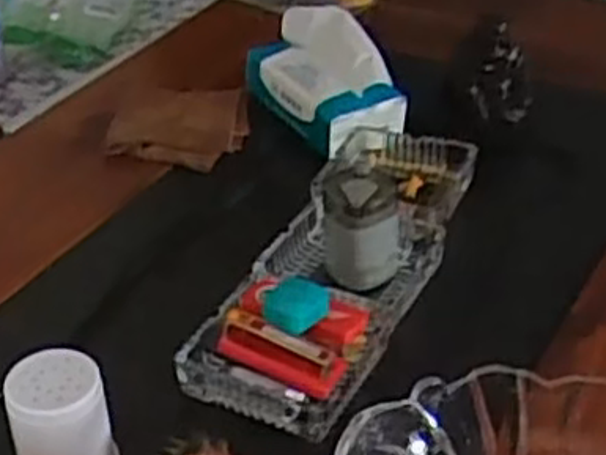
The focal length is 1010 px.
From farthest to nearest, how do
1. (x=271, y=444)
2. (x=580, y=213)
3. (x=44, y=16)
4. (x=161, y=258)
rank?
(x=44, y=16), (x=580, y=213), (x=161, y=258), (x=271, y=444)

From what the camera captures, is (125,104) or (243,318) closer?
(243,318)

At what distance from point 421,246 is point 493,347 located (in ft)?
0.490

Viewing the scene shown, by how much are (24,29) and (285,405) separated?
103.5 cm

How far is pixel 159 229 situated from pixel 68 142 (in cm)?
15.5

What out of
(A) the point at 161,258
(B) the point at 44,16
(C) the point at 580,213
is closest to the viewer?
(A) the point at 161,258

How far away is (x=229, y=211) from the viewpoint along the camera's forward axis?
3.044ft

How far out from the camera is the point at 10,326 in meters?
0.786

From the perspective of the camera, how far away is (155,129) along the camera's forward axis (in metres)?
1.011

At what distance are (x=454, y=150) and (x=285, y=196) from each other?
6.29 inches

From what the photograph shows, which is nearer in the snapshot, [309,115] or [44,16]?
[309,115]

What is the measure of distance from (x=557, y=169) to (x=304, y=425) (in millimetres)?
434

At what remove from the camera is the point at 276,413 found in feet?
2.251

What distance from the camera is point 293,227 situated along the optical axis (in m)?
0.828

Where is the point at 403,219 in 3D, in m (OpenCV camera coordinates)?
(0.081, -0.006, 0.833)

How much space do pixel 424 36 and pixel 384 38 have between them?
44 mm

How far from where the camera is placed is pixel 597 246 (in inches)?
37.92

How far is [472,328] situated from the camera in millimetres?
914

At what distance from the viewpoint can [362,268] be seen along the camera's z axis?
0.815 metres

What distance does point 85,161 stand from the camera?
96.4cm

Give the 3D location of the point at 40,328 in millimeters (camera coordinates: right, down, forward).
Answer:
(-208, 80, 780)

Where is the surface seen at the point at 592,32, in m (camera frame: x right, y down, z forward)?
(0.339, -0.229, 1.245)

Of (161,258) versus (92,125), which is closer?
(161,258)
